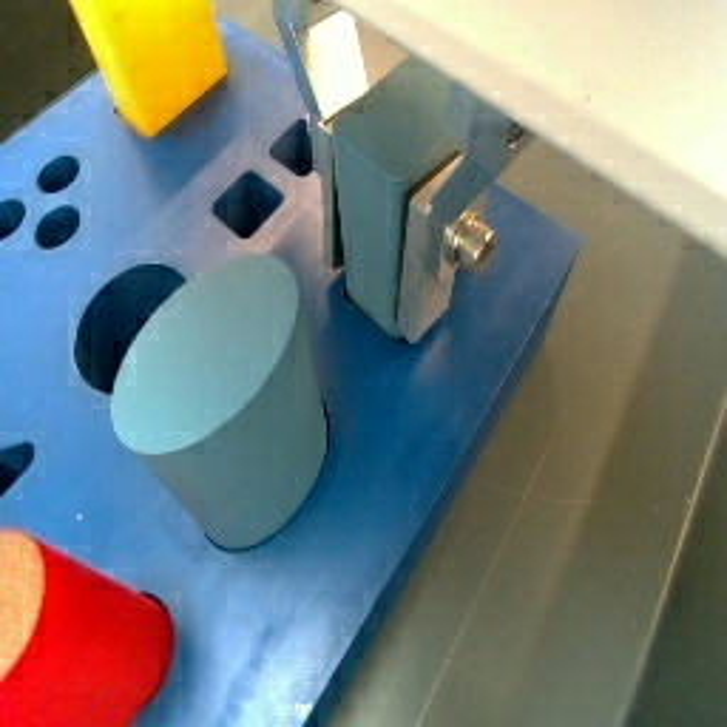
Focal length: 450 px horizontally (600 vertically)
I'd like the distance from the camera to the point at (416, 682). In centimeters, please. 15.1 cm
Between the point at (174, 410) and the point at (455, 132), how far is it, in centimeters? 7.3 cm
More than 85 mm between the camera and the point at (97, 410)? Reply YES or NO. YES
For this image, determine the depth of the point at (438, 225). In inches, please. 4.4 in
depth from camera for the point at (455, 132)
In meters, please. 0.096 m
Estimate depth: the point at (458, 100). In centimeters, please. 9.1 cm
